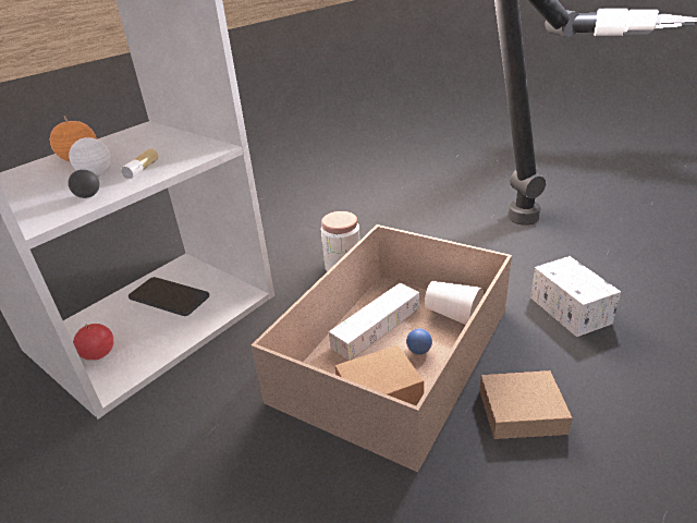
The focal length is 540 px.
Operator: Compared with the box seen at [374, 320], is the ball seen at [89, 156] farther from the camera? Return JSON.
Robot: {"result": false}
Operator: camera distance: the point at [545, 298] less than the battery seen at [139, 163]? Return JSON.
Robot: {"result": false}
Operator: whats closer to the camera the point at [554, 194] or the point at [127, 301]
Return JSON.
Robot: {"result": "point at [127, 301]"}
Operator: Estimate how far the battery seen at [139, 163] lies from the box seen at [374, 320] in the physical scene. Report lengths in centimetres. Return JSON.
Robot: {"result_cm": 44.8}
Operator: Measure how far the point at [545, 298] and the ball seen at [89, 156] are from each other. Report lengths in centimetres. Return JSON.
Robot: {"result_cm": 78.2}
